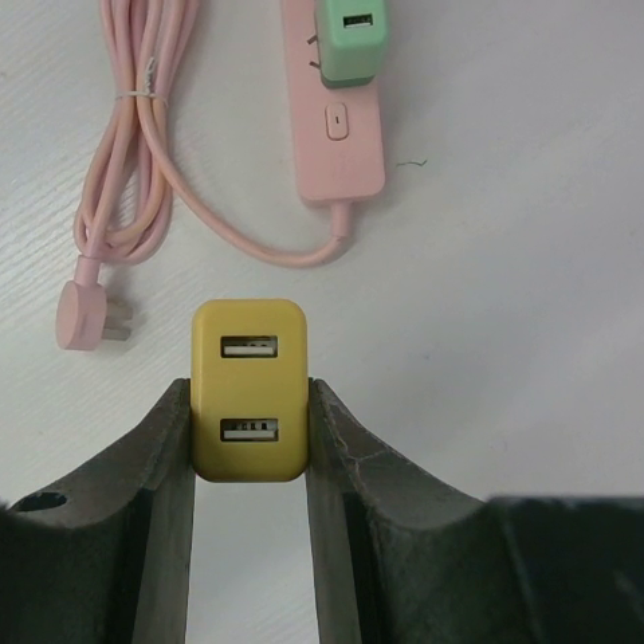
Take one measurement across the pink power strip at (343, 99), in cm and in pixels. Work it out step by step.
Actual span ≈ 4.3 cm
Edge pixels: (290, 104), (377, 96)
Span in the image = √((377 − 290)² + (104 − 96)²) = 87 px
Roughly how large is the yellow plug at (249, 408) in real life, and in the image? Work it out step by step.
Actual span ≈ 3.9 cm
Edge pixels: (249, 301), (249, 480)
Span in the image = 480 − 301 = 179 px
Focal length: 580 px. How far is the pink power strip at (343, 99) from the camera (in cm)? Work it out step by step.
Distance = focal length × actual span / span in the image = 580 × 4.3 / 87 = 28.7 cm
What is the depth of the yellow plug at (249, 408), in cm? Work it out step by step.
Distance = focal length × actual span / span in the image = 580 × 3.9 / 179 = 12.6 cm
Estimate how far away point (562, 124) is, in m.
0.31
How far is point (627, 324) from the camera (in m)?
0.31
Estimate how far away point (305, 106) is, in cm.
29.0
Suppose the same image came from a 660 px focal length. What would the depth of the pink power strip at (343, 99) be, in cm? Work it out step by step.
Distance = focal length × actual span / span in the image = 660 × 4.3 / 87 = 32.6 cm
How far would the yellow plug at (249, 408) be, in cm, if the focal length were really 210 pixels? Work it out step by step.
Distance = focal length × actual span / span in the image = 210 × 3.9 / 179 = 4.6 cm
